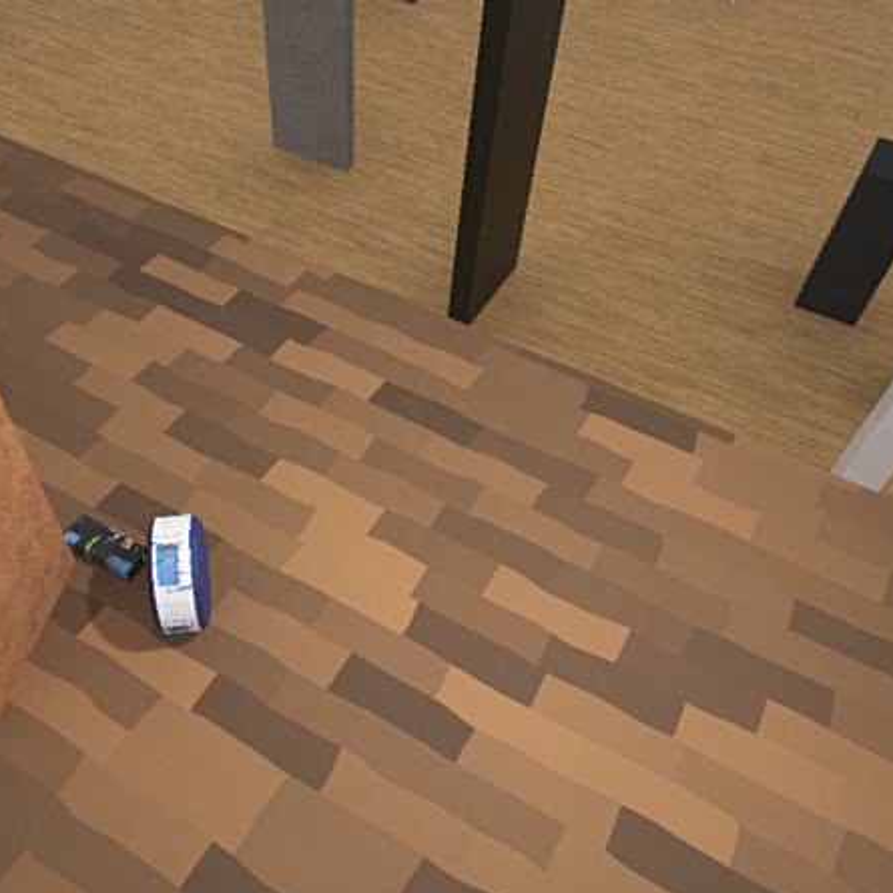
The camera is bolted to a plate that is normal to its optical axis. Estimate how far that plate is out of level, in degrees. Around 41 deg.
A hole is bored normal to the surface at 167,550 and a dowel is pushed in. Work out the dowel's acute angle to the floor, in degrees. Around 81 deg.
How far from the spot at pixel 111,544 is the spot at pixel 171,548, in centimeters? Around 10.6 centimetres.
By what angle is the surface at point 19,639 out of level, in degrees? Around 90 deg.
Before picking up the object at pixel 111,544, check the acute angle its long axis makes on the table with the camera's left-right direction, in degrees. Around 26 deg.
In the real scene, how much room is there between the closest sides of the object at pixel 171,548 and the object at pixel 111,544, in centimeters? Around 1.8 centimetres.
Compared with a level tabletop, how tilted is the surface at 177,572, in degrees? Around 32 deg.
